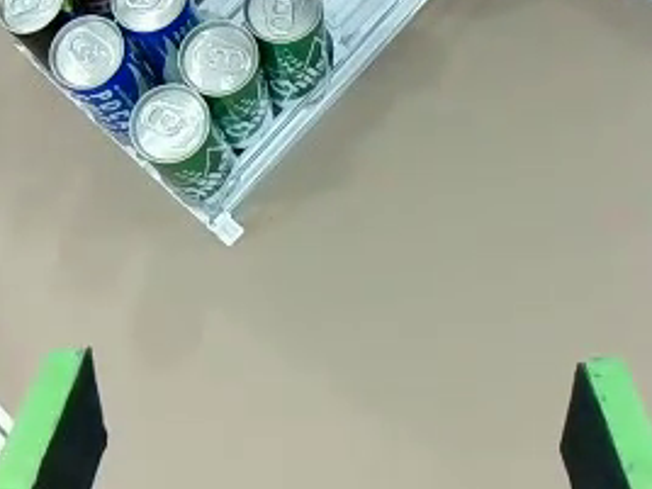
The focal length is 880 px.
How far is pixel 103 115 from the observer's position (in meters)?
0.602

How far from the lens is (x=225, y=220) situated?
65.4 centimetres

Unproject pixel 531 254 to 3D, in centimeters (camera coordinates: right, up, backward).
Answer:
(15.4, -0.9, -64.6)

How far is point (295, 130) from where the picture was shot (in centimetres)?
66.7

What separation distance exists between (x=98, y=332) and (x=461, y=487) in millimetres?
295

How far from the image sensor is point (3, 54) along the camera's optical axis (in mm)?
704

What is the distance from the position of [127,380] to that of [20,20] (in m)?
0.277

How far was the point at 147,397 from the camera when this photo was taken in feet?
2.120

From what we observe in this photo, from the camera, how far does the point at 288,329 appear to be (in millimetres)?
648

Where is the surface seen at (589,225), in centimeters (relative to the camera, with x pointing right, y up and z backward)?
(20.1, 1.2, -64.7)

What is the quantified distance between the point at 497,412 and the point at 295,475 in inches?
6.06

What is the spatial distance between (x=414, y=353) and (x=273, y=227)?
0.142 meters

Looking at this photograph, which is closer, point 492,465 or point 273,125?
point 492,465

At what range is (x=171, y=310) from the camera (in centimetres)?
65.7

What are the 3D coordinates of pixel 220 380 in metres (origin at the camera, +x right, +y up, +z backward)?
(-0.078, -0.102, -0.645)

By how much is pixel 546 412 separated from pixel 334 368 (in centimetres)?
15.9

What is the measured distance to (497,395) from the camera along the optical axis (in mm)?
630

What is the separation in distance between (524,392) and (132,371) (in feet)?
0.958

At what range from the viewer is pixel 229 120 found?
1.921 ft
